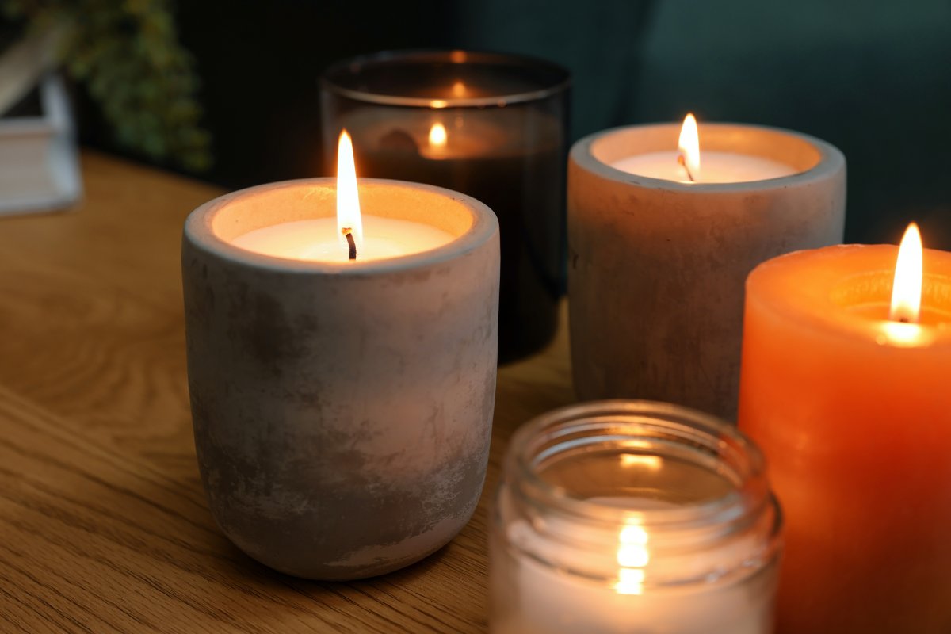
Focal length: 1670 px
How much jaw opening does the dark smoked glass candle holder at column 470, row 156 require? Around 7.4 cm.
How much jaw opening does the lit candle at column 341, row 367 require? Around 7.4 cm.
What's the range from the camera to the glass jar rim at column 662, row 421? Around 38.5 cm.
Tell me how far into the scene the lit candle at column 341, row 367 sits, measured from the camera. Around 39.6 cm.
Along the viewing direction, how far away is the dark smoked glass candle holder at column 470, row 156? Around 52.7 cm.
Estimate the distance from the camera to the white candle inside jar at column 344, row 228. Around 43.9 cm.
What's the span of the candle holder rim at column 357, row 268 along its longest direction? Around 7.6 cm.
Camera distance of the candle holder rim at column 357, row 268? Around 39.1 cm.
